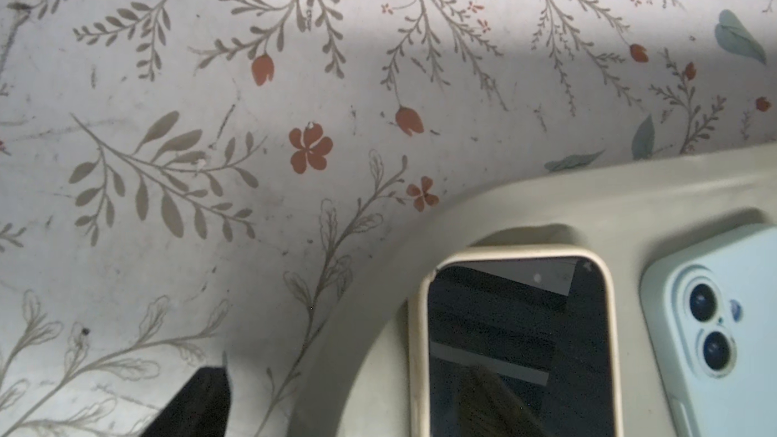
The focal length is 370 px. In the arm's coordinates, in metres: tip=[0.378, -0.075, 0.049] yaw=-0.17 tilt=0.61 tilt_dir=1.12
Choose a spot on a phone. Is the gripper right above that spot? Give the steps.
Phone: at (735, 316)
Where the gripper would land: (318, 341)
Offset right in the image ≈ 0.166 m
Offset up in the image ≈ 0.002 m
Image right, in the arm's axes = (cos(yaw), sin(yaw)) = (cos(-0.17), sin(-0.17)) = (0.986, -0.169)
Image up, in the arm's axes = (-sin(yaw), cos(yaw)) = (0.169, 0.986)
Move = offset right × image right + offset up × image up = 0.166 × (0.986, -0.169) + 0.002 × (0.169, 0.986) = (0.164, -0.026) m
Target = tip + move = (0.378, -0.075) + (0.164, -0.026) = (0.542, -0.101) m
Distance to move = √(0.164² + (-0.026)²) = 0.166 m
Lined up (within 0.02 m)? 0.166 ≥ 0.02, so no
